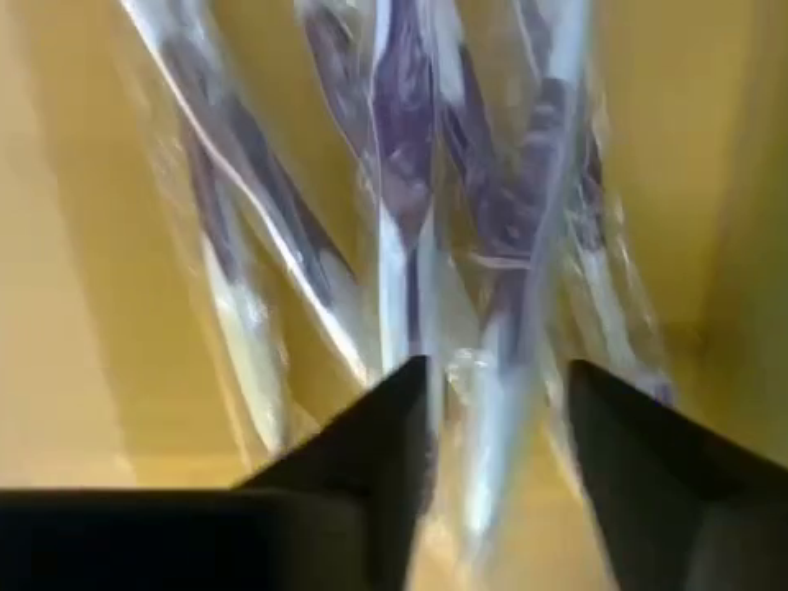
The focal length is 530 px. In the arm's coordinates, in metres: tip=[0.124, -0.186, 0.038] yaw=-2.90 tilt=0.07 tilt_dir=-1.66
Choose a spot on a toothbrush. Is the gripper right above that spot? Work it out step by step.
Toothbrush: pixel (176, 30)
Spot straight below the gripper: (490, 333)
Offset right in the image ≈ -0.073 m
Offset up in the image ≈ 0.075 m
Image right, in the arm's axes = (cos(yaw), sin(yaw)) = (cos(-2.90), sin(-2.90)) = (-0.971, -0.239)
Image up, in the arm's axes = (-sin(yaw), cos(yaw)) = (0.239, -0.971)
Move = offset right × image right + offset up × image up = -0.073 × (-0.971, -0.239) + 0.075 × (0.239, -0.971) = (0.089, -0.055) m
Target = tip + move = (0.124, -0.186) + (0.089, -0.055) = (0.213, -0.241) m
Length of the move = √(0.089² + (-0.055)²) = 0.105 m
Lined up (within 0.02 m)? 0.105 ≥ 0.02, so no
